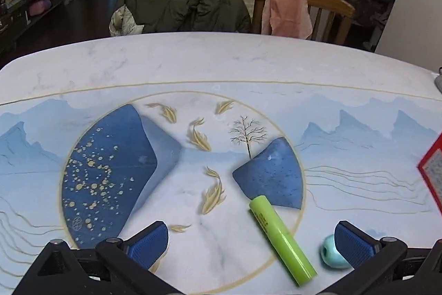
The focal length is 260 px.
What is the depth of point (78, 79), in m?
0.319
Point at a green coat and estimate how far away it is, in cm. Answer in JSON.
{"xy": [181, 7], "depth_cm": 95.2}
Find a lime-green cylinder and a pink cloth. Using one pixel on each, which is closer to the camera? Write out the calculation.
Lime-green cylinder: pixel (281, 239), depth: about 19.9 cm
Pink cloth: pixel (285, 10), depth: about 93.6 cm
Depths: 19.9 < 93.6
Closer to the camera: lime-green cylinder
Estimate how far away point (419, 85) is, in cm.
51.1
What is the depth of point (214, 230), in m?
0.210
